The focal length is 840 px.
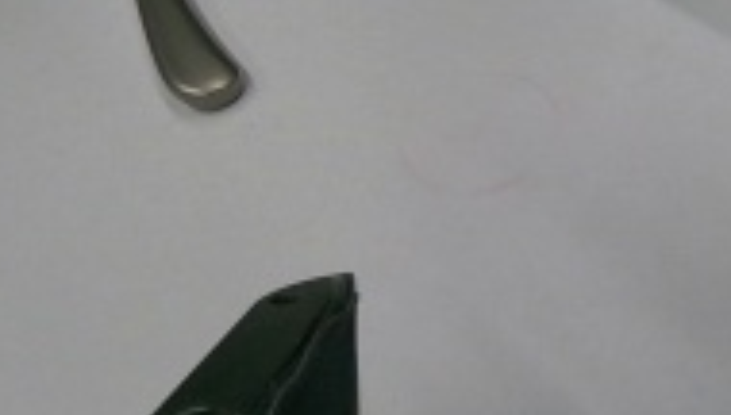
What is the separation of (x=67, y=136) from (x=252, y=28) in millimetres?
57

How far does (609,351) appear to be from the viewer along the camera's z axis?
0.513 ft

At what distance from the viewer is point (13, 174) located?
0.785 feet

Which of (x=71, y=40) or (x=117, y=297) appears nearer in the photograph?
(x=117, y=297)

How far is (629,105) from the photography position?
193 millimetres

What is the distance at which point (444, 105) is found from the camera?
0.21 m

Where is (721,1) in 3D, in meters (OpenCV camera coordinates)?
(0.091, -0.053, 0.206)

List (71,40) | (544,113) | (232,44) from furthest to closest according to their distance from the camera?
(71,40)
(232,44)
(544,113)

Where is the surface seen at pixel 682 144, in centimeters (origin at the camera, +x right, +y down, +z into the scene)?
(7.2, -1.5, 18.2)

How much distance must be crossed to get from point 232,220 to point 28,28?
0.12 meters

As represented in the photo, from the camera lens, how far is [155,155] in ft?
0.75

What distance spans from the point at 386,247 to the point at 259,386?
0.11 m

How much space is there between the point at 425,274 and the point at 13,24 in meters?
0.17

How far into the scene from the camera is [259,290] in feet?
0.63

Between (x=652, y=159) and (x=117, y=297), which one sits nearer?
(x=652, y=159)

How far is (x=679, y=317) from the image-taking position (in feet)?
0.51

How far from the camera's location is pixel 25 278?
0.21 metres

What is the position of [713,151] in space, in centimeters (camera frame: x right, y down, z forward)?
(7.8, -1.3, 17.8)

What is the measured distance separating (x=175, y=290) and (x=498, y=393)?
0.264 feet

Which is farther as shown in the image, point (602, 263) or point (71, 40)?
point (71, 40)

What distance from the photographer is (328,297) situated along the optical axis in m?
0.10

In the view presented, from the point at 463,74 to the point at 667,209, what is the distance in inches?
2.65

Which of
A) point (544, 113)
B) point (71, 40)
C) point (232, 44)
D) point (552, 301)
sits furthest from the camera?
point (71, 40)
